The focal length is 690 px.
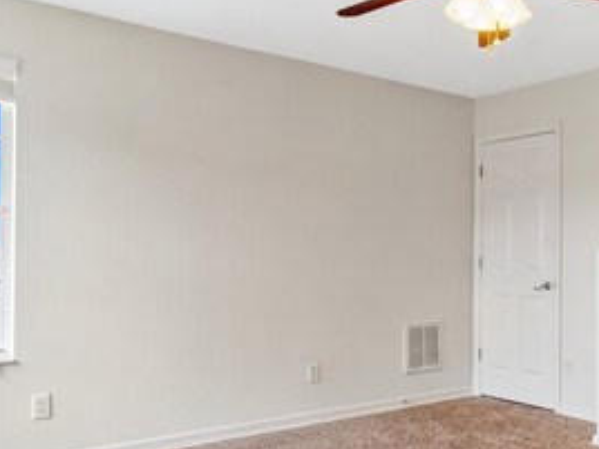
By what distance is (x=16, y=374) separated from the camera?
12.2ft

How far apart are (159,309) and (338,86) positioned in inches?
73.4

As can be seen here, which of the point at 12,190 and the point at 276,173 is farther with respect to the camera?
the point at 276,173

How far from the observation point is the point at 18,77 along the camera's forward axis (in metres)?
3.78

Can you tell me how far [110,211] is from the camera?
3.97 meters

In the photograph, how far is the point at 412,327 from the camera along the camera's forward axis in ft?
16.1

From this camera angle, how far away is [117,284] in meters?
3.97

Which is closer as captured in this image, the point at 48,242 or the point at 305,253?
the point at 48,242

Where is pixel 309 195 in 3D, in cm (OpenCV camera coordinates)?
(9, -18, 457)

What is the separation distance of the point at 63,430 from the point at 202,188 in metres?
1.47

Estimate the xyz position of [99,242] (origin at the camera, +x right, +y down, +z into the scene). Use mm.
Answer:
(-1013, 102, 3935)

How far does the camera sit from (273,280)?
14.5ft

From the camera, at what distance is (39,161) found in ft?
12.5

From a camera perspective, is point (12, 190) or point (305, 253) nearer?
point (12, 190)

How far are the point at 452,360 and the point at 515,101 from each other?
2.01 meters

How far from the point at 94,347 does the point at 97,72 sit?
1451mm

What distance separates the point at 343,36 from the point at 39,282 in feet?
6.80

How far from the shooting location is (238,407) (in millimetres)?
4276

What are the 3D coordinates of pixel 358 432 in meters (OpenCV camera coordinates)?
(0.37, 1.27, 4.18)

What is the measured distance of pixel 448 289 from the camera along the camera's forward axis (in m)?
5.10

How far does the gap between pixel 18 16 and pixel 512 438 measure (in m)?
3.45
